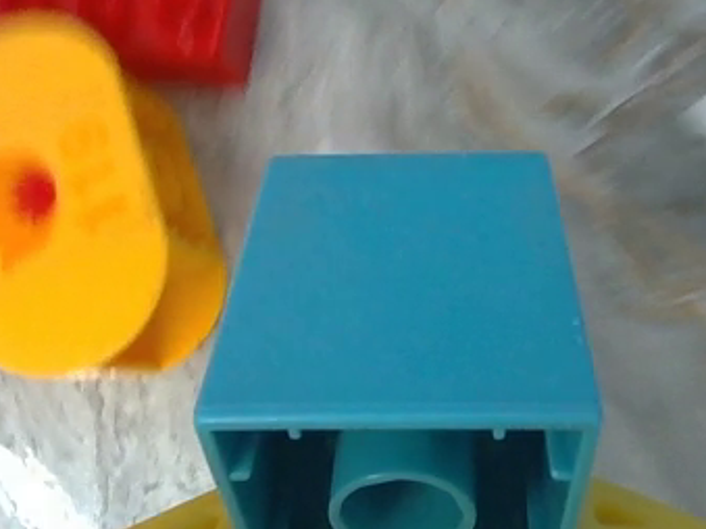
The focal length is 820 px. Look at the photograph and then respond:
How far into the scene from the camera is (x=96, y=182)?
0.137 metres

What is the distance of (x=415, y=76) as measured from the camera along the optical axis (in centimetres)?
16.4

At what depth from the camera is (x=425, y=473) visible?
0.069 meters

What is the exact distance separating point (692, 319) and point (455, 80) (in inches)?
2.57

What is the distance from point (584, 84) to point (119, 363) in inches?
4.01

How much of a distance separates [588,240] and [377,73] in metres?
0.054

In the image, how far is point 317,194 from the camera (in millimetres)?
85

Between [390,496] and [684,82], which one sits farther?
[684,82]

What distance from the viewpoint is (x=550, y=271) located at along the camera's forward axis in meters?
0.073

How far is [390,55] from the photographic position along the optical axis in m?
0.165

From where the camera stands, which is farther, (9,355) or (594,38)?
(594,38)

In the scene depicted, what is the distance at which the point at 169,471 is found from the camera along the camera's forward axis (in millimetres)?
160

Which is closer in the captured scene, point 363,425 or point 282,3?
point 363,425

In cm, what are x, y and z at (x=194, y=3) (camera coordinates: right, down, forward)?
(-3.0, -4.9, 15.2)

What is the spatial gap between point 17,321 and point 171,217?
0.097 ft

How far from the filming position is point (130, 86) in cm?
14.5

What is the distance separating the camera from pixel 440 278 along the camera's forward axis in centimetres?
7.3

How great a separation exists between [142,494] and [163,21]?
0.295 feet

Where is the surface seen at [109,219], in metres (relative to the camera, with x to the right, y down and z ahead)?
(-0.040, -0.007, 0.135)

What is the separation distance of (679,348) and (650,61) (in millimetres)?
57

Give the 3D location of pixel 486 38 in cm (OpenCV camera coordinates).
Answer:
(2.7, -4.6, 16.3)

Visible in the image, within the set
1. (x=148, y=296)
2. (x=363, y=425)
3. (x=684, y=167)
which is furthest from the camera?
(x=684, y=167)

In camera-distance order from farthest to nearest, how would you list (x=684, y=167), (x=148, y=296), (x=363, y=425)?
(x=684, y=167) → (x=148, y=296) → (x=363, y=425)
